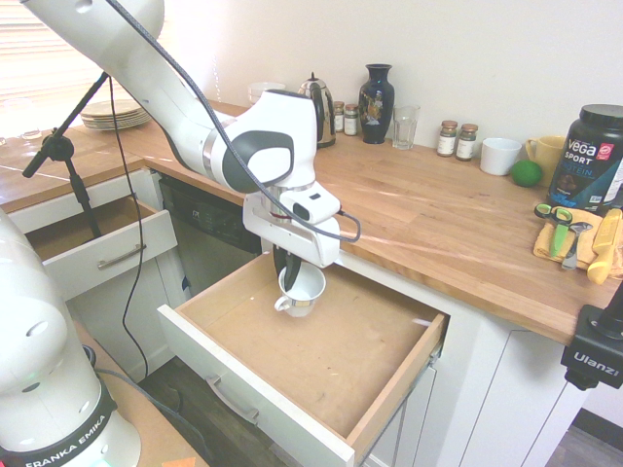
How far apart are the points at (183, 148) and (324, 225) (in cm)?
23.2
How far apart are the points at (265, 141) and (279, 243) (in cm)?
21.8
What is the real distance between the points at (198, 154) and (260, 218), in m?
0.182
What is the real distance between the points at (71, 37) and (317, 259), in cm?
40.9
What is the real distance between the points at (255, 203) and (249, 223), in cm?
4.8
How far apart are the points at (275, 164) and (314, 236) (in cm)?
13.8
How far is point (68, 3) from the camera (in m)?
0.307
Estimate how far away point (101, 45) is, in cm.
34.0
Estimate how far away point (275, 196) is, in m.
0.582
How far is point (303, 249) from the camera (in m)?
0.620
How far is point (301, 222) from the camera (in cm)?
58.6
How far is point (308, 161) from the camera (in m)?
0.570
